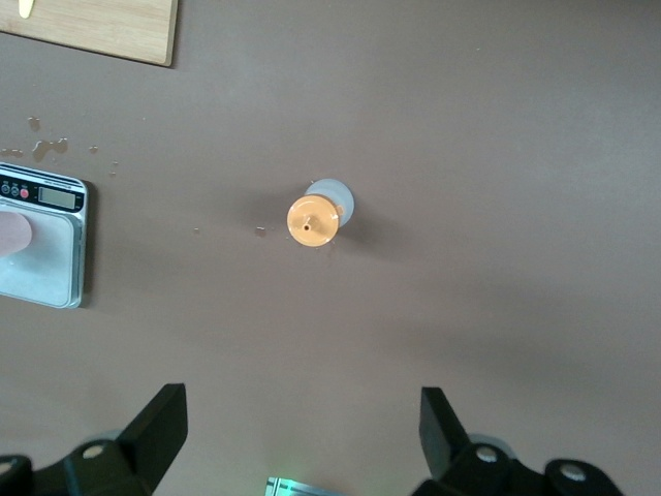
Say how far the spot at pixel <536, 172> is from the spot at pixel <24, 450>. I need it in centimeters.
Roughly 96.6 cm in a straight line.
Say how far the spot at pixel <454, 436> is from the spot at pixel <190, 396>. I need it in centimeters.
Roughly 63.6 cm in a straight line.
Say how far the spot at pixel <257, 380> is from the spot at pixel <285, 461>. I need it in centimeters.
Roughly 15.5 cm in a straight line.
